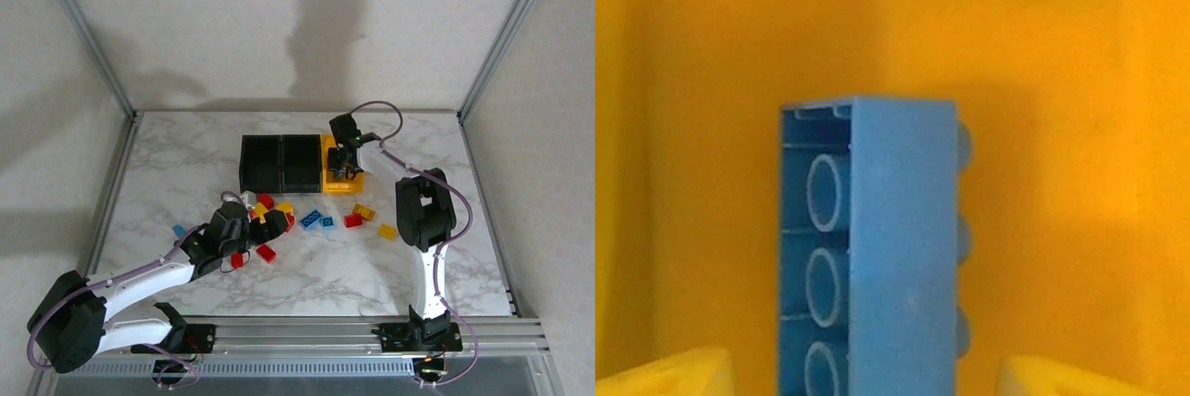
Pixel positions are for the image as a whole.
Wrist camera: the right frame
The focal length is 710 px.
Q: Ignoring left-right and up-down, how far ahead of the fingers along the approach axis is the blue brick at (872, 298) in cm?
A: 1.7
